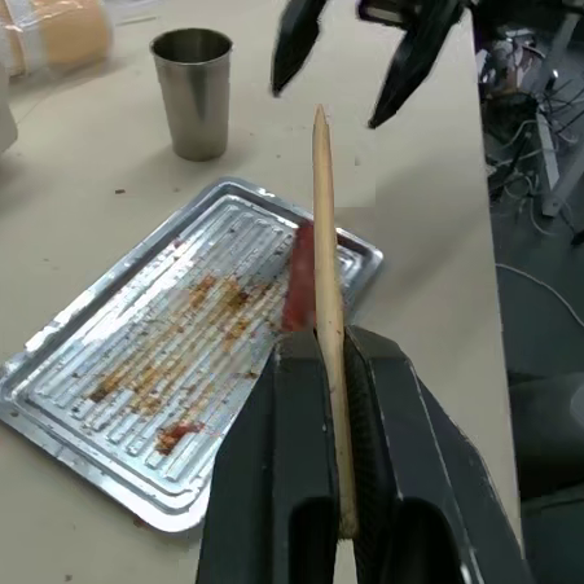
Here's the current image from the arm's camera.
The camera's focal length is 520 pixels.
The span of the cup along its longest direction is 9.5 cm.
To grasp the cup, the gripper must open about 5.0 cm.
